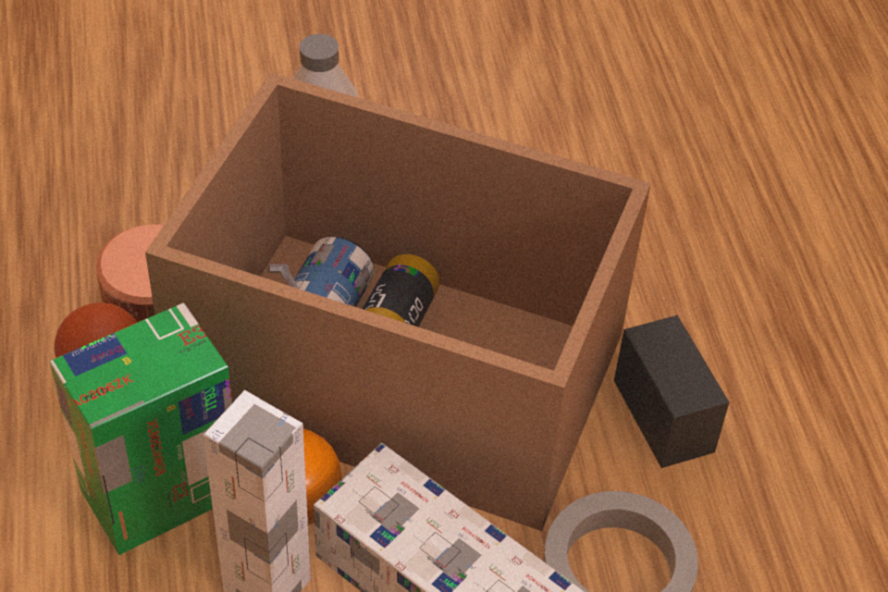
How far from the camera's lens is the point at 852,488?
3.876 ft

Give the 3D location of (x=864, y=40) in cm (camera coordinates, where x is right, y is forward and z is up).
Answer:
(40.1, 152.0, 24.4)

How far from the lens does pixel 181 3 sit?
1.518 m

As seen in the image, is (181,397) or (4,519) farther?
(4,519)

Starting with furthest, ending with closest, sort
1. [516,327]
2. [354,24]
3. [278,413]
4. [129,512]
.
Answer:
[354,24], [516,327], [129,512], [278,413]

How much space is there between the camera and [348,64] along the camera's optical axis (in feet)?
4.821

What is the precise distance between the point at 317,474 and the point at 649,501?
23.9 centimetres

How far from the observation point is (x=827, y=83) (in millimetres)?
1477

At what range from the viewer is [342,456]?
3.848 feet

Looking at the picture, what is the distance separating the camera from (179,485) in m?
1.103

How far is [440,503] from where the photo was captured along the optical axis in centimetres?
107.9

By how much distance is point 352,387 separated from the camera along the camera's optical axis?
3.623 ft

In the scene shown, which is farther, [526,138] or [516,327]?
[526,138]

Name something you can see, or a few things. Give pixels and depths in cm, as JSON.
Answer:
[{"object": "box", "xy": [670, 391], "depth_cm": 115.3}]

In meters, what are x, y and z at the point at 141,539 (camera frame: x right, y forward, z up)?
(-0.213, 1.123, -0.172)

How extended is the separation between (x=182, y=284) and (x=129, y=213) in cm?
26.7

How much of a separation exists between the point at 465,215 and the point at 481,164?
2.33 inches

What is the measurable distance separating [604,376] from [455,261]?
0.149 meters
